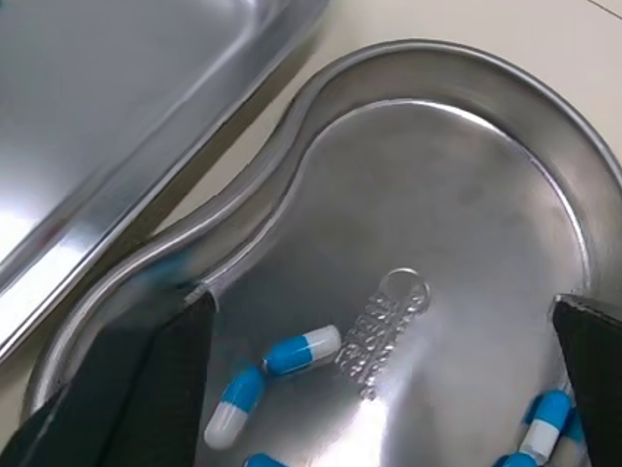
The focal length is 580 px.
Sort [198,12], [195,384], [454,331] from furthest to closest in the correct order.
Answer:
[198,12], [454,331], [195,384]

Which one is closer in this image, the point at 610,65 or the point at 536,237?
the point at 536,237

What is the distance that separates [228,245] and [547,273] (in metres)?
0.10

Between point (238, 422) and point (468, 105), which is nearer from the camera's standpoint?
point (238, 422)

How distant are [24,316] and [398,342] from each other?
94mm

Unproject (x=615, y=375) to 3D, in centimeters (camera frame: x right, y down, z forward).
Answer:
(4.3, 2.0, 7.8)

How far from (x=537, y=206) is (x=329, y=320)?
3.06 inches

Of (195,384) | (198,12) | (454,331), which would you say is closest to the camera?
(195,384)

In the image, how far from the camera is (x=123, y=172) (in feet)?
0.49

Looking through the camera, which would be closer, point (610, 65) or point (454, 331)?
point (454, 331)

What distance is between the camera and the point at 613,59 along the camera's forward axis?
0.23 meters

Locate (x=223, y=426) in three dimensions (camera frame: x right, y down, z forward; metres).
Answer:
(-0.022, 0.048, 0.141)

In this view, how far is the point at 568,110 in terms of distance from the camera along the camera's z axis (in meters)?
0.18

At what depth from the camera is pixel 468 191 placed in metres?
0.18

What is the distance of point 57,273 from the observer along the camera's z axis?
134 millimetres

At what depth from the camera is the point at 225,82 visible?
16.9cm

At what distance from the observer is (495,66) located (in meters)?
0.18

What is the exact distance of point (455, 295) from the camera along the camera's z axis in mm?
170

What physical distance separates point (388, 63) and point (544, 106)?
52 mm

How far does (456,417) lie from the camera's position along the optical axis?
0.503 ft

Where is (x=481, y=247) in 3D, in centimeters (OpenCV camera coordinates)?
(5.4, 0.4, 17.8)

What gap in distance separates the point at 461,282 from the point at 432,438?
0.157 feet
